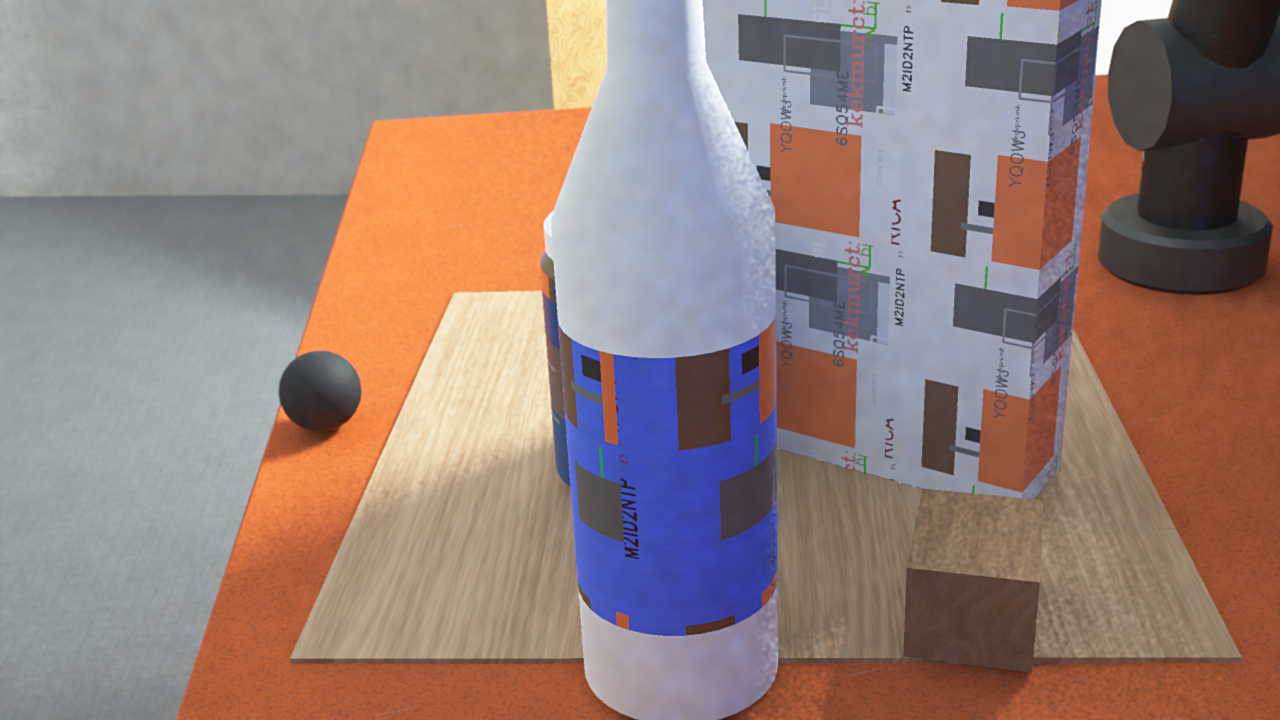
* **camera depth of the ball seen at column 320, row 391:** 743 mm
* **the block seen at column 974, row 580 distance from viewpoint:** 545 mm
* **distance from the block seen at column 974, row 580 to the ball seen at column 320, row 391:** 356 mm
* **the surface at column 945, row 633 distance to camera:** 558 mm
